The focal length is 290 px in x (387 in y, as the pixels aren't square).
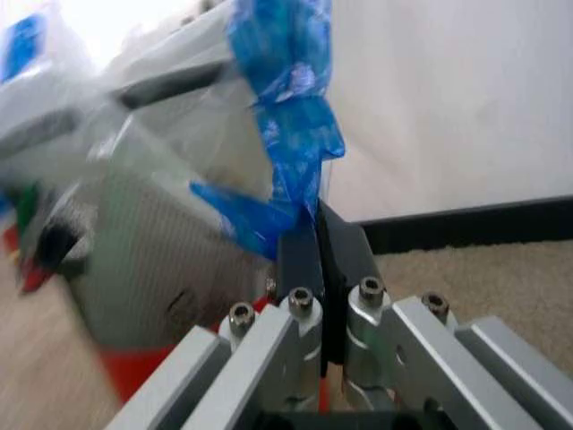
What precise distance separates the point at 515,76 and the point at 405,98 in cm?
13.8

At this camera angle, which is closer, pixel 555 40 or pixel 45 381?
pixel 555 40

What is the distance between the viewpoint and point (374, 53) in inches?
17.08

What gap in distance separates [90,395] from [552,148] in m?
0.703

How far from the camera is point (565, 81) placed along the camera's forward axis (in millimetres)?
369

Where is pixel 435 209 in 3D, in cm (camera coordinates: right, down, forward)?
(24.7, -1.0, 46.8)

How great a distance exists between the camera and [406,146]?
0.456 meters

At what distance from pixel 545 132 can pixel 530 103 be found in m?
0.037

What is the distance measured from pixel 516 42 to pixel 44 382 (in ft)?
2.637

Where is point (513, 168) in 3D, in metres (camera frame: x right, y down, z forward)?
(0.333, -0.053, 0.415)

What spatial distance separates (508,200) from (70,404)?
68.6 centimetres

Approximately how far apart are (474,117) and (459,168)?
0.191 feet

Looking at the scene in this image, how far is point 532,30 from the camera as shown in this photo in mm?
366

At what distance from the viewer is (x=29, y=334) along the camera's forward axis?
63.1 centimetres

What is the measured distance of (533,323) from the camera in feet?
1.089

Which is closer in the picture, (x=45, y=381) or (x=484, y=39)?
(x=484, y=39)

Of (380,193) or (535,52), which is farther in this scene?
(380,193)

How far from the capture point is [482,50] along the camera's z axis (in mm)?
388

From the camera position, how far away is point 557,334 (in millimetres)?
313

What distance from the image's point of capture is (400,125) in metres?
0.450

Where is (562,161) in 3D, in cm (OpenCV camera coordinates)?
(38.3, -5.7, 39.4)
